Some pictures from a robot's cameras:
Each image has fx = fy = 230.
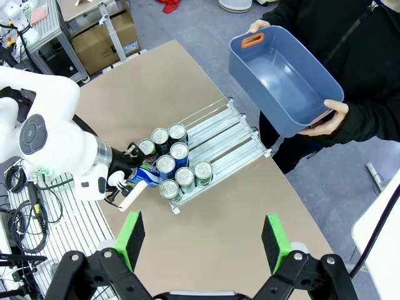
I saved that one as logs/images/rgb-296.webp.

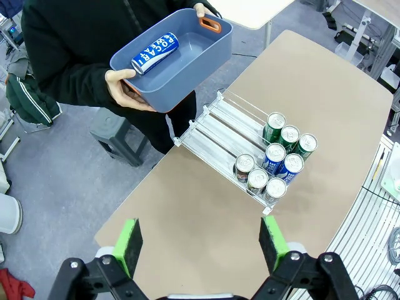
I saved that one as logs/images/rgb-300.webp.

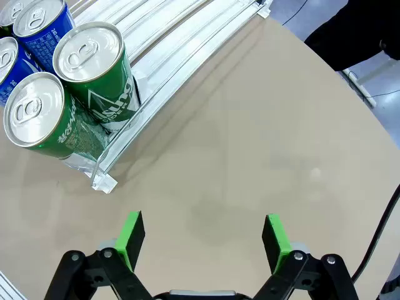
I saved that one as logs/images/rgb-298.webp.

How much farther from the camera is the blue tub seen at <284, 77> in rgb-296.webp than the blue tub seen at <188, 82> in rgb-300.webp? 8.2 centimeters
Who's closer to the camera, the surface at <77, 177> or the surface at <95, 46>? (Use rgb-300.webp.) The surface at <95, 46>
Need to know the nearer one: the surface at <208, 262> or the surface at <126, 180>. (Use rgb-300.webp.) The surface at <208, 262>
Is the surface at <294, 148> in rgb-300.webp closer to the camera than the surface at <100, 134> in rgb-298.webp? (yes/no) No
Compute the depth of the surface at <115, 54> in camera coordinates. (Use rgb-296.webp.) 187.2 centimeters
